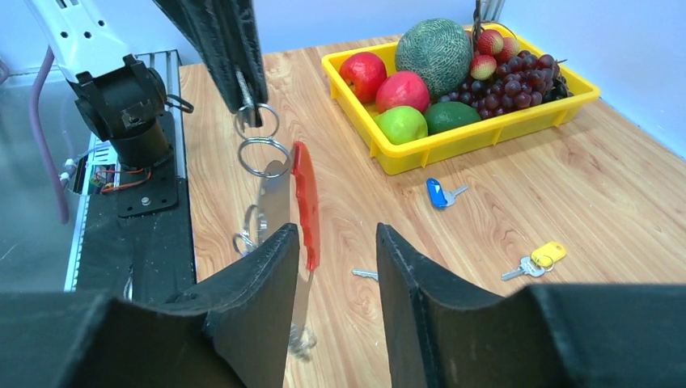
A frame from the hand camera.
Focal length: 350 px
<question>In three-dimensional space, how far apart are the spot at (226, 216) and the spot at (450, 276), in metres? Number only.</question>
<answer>0.384</answer>
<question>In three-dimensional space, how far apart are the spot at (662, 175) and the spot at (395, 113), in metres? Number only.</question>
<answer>0.405</answer>
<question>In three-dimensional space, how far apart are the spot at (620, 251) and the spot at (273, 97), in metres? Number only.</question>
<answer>0.542</answer>
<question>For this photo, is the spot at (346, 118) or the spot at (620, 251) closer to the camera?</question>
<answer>spot at (620, 251)</answer>
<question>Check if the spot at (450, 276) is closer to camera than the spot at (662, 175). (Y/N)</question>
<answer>Y</answer>
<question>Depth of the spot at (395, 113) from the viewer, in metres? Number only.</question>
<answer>0.459</answer>
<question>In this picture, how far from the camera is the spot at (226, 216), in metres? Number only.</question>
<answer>0.434</answer>
